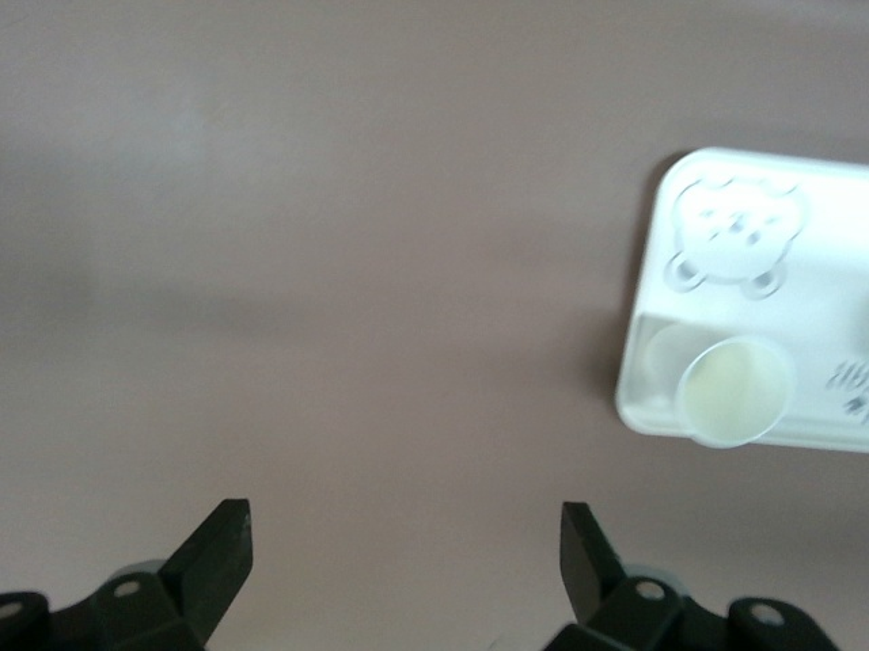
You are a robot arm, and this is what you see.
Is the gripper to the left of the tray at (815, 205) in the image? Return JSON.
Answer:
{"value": true}
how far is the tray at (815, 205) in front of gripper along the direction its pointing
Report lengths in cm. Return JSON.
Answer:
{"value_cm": 24}
